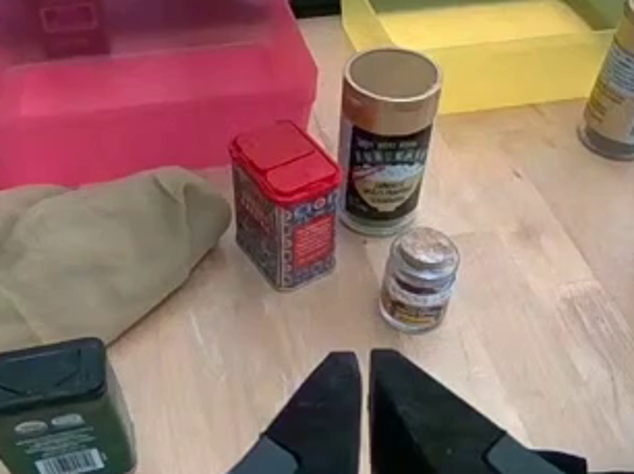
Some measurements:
Question: Determine the length of the red-lidded spice box. (in millimeters) Digits only.
Answer: 100

Question: What's the z-distance of the red-lidded spice box from the camera? (in millimeters) Digits only.
Answer: 382

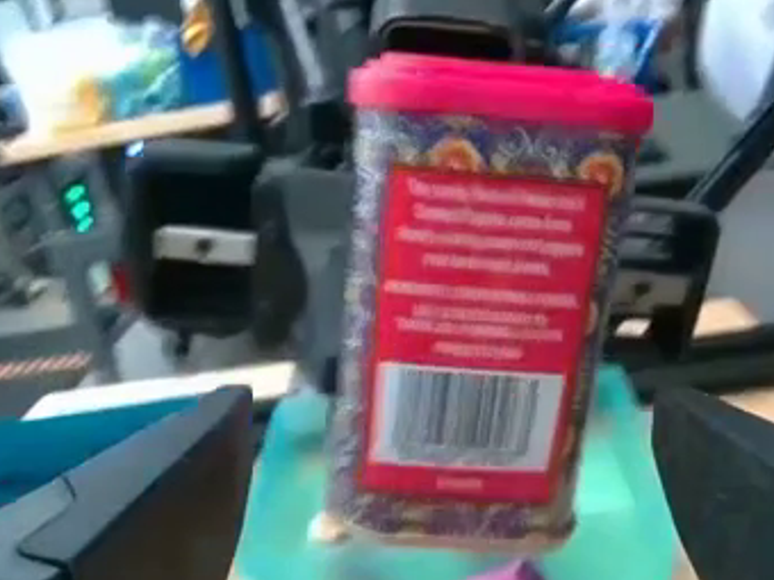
Question: Determine the length of the red-lidded paprika tin. (in millimeters) Digits only.
Answer: 79

Question: What's the z-distance of the red-lidded paprika tin from the camera? (in millimeters) Digits only.
Answer: 108

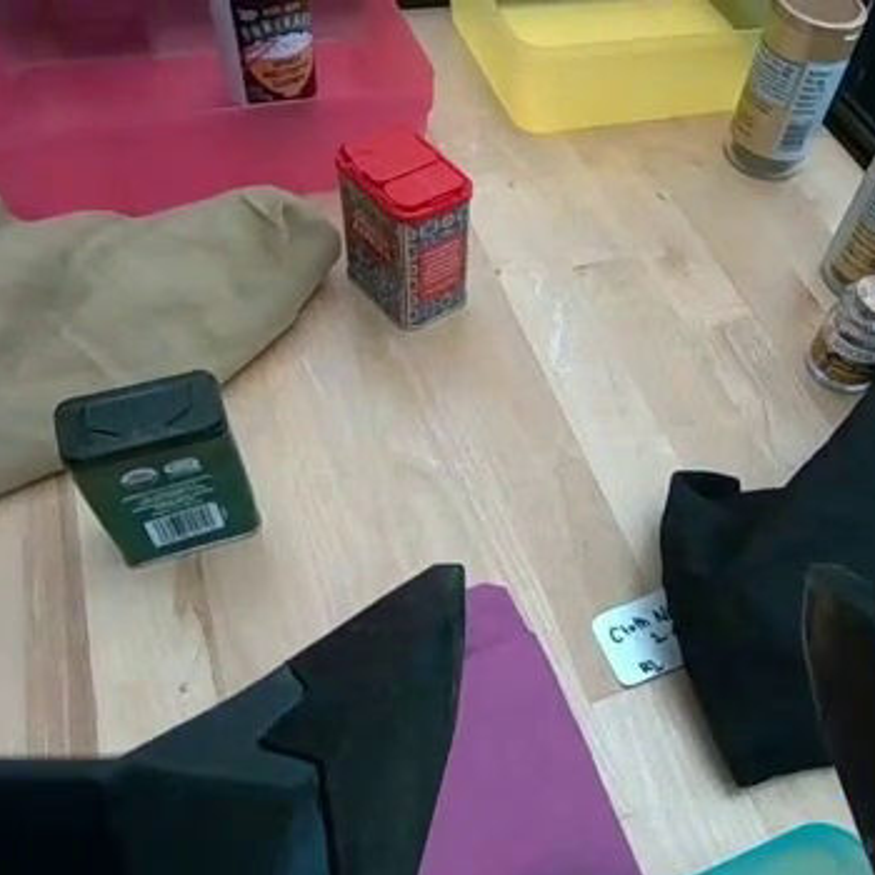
Question: Determine the length of the red box at (406, 186). (in millimeters) Digits only.
Answer: 101

Question: What's the z-distance of the dark green tin from the camera? (in millimeters) Digits only.
Answer: 297

